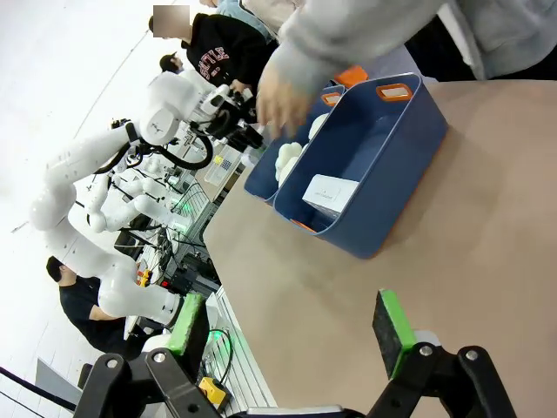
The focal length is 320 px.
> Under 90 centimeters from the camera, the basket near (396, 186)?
yes
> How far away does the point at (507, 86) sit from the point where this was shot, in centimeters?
Estimated at 35.2 centimeters.
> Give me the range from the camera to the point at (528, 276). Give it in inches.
Somewhere near 9.1 inches.
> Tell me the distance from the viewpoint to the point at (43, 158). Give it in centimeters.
It's 392.1 centimeters away.
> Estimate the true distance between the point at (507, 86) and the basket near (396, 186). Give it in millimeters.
They're about 244 millimeters apart.
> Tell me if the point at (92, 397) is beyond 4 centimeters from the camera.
yes
